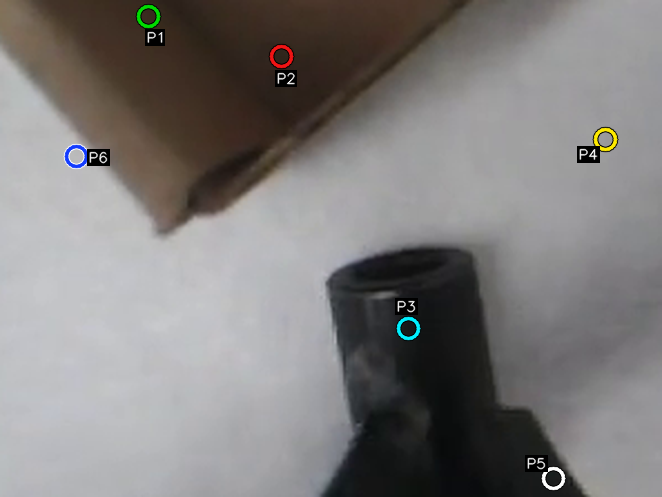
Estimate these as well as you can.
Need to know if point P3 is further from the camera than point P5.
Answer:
yes
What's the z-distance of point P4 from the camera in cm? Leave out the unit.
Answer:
14
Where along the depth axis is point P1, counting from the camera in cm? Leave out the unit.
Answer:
13
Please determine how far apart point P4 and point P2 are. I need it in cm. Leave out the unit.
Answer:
4
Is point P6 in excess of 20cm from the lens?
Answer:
no
